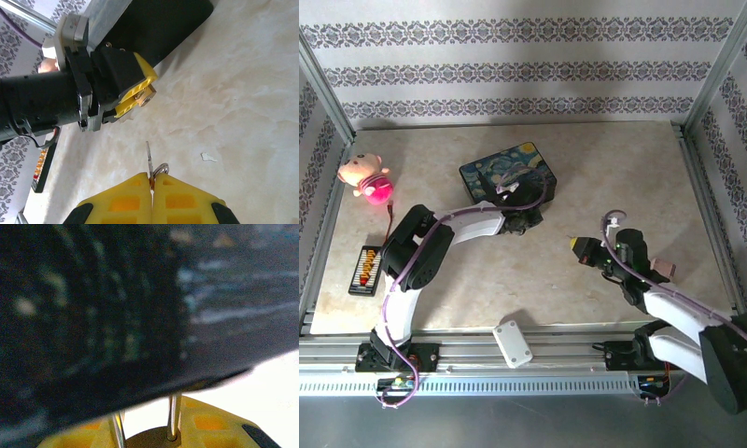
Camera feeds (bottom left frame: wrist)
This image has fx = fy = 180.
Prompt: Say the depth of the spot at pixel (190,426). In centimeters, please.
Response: 6.2 cm.

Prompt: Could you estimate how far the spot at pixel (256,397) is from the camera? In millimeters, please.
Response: 155 mm.

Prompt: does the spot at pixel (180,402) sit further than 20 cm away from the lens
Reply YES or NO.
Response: NO.

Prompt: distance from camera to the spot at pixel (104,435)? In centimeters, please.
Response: 5.7 cm.

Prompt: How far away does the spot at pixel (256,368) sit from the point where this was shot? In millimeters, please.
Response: 153 mm.

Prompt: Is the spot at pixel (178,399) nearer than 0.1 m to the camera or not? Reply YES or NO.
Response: YES.

